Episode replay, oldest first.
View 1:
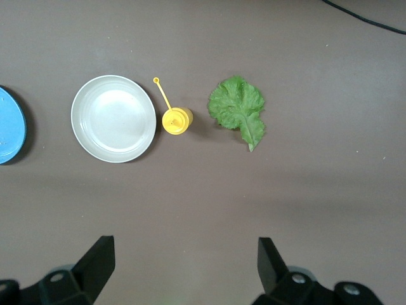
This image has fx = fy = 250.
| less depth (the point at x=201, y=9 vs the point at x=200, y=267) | the point at x=201, y=9 |
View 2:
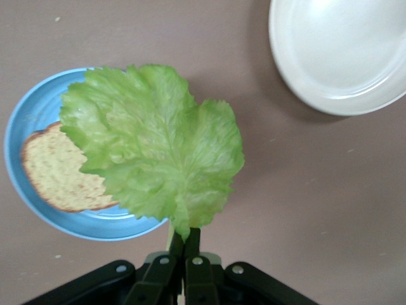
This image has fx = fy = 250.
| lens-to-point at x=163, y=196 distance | 5 inches |
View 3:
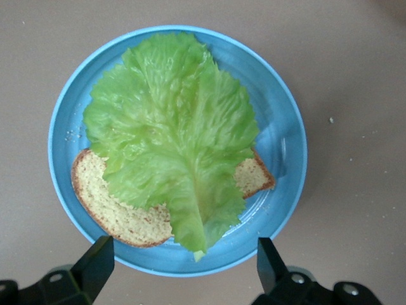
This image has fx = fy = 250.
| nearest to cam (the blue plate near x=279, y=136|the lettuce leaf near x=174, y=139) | the lettuce leaf |
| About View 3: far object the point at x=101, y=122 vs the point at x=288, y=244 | the point at x=288, y=244 |
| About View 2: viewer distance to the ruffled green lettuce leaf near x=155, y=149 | 5 inches |
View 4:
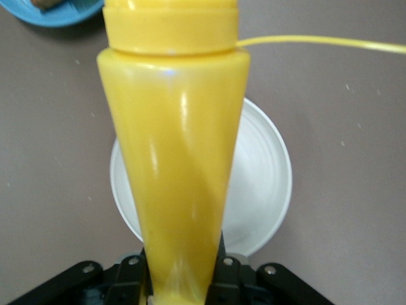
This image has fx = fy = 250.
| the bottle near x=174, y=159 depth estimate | 3 inches |
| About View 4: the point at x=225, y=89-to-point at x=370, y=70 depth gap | 7 inches |
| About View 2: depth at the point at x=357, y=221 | 14 inches |
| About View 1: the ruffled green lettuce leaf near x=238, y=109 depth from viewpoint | 22 inches |
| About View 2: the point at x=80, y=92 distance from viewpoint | 5 inches |
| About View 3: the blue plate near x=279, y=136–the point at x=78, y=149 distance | 6 inches |
